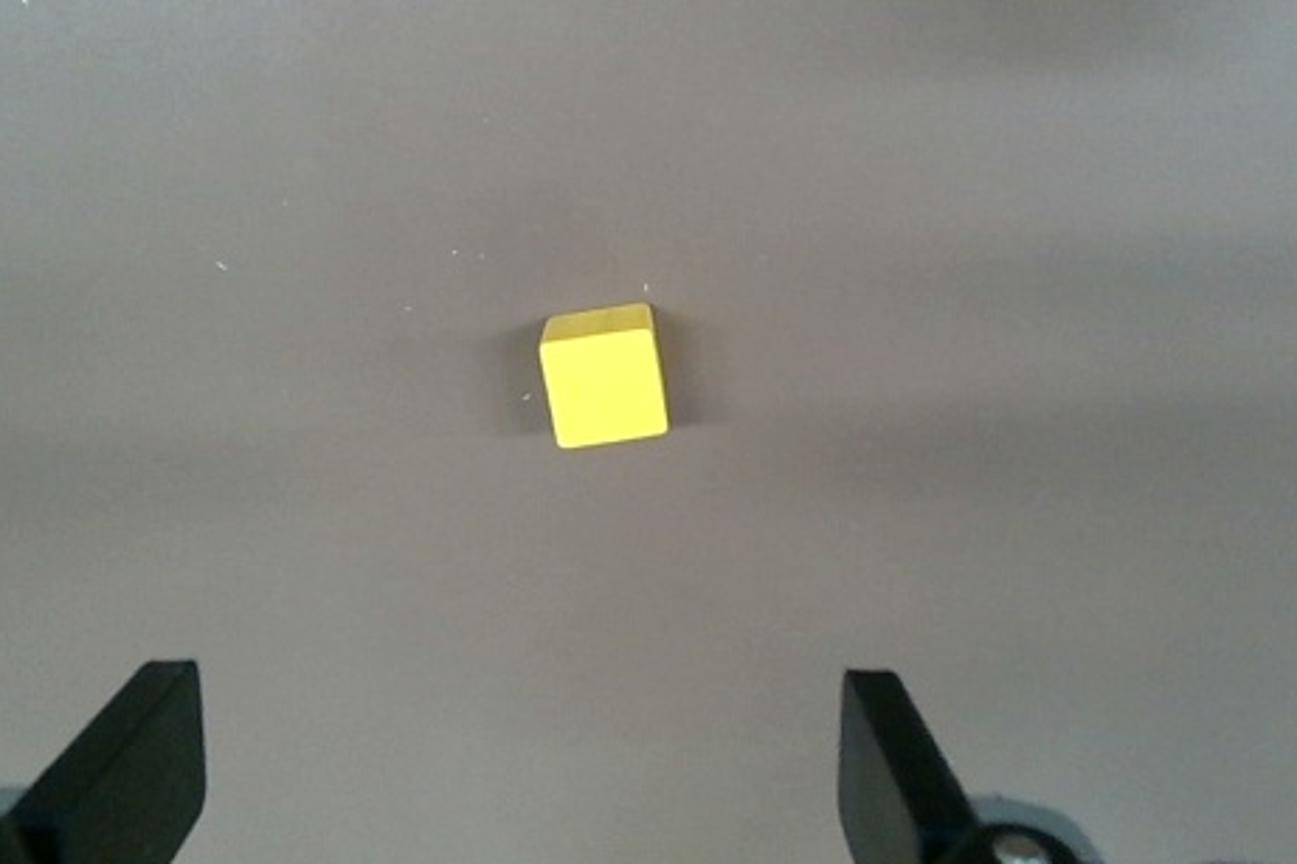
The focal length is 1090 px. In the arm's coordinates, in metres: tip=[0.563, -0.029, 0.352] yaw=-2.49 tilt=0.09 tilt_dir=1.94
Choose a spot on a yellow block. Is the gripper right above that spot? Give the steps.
Yellow block: at (600, 353)
Spot straight below the gripper: (592, 273)
Offset right in the picture: about 0.004 m
Offset up in the picture: about -0.026 m
Picture right, in the arm's axes = (cos(yaw), sin(yaw)) = (cos(-2.49), sin(-2.49)) = (-0.795, -0.606)
Picture up, in the arm's axes = (-sin(yaw), cos(yaw)) = (0.606, -0.795)
Move = offset right * picture right + offset up * picture up = 0.004 * (-0.795, -0.606) + (-0.026) * (0.606, -0.795) = (-0.019, 0.018) m
Goal = tip + move = (0.563, -0.029) + (-0.019, 0.018) = (0.544, -0.011) m
Distance to move = sqrt((-0.019)^2 + 0.018^2) = 0.026 m
Lined up (within 0.02 m)? 0.026 >= 0.02, so no
